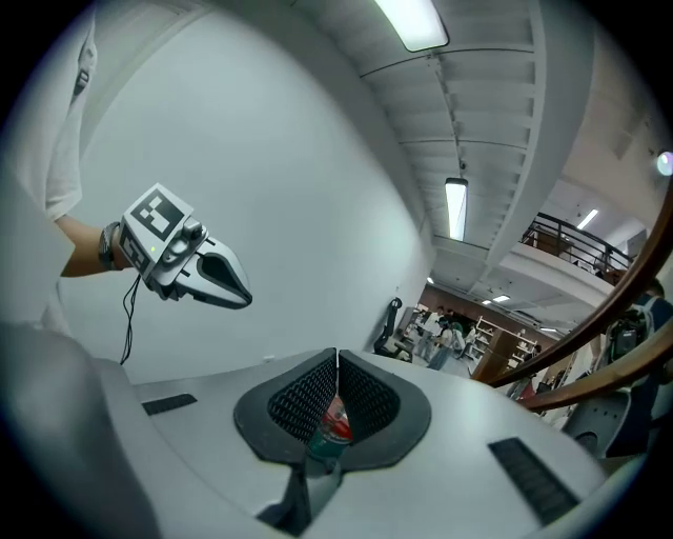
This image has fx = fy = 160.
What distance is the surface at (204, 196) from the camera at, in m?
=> 0.511
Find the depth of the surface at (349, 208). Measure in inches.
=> 43.6
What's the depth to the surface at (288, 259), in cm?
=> 91.0
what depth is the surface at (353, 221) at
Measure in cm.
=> 118.3
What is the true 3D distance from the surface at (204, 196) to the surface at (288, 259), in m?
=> 0.538
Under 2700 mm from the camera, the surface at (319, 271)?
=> yes
